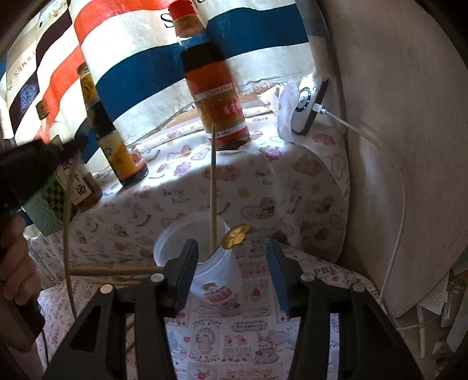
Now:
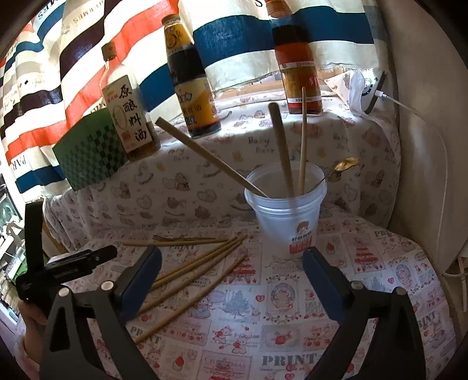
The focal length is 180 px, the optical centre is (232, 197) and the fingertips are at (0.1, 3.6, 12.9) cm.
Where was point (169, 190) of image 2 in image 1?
[114, 236]
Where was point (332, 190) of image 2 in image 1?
[266, 226]
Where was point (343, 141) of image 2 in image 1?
[269, 176]
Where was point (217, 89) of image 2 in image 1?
[126, 144]
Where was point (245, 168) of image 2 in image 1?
[169, 216]
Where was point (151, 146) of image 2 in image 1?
[93, 197]
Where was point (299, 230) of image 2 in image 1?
[207, 288]
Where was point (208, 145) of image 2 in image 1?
[130, 199]
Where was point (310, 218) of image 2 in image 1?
[215, 279]
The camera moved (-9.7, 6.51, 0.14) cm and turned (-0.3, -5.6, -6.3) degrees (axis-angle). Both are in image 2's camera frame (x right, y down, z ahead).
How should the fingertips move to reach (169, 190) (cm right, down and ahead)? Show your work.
Same point in image 1: (114, 236)
Lens distortion: too large to triangulate
Depth by eye ~ 31.5 cm
Right of the camera ~ -11.6 cm
Down from the camera ~ -1.3 cm
From the fingertips = (right, down, depth) - fingertips = (-11.6, -1.3, 31.5) - (0.1, 3.6, 12.9) = (-11.7, -4.9, 18.6) cm
Would closing now pinch that exact spot? no
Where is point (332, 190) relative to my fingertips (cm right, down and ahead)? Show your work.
Same point in image 1: (266, 226)
Lens distortion: too large to triangulate
Depth by eye ~ 28.0 cm
Right of the camera ~ 17.4 cm
Down from the camera ~ -1.2 cm
From the fingertips = (right, down, depth) - fingertips = (17.4, -1.2, 28.0) - (0.1, 3.6, 12.9) = (17.3, -4.8, 15.1) cm
Would closing now pinch that exact spot? no
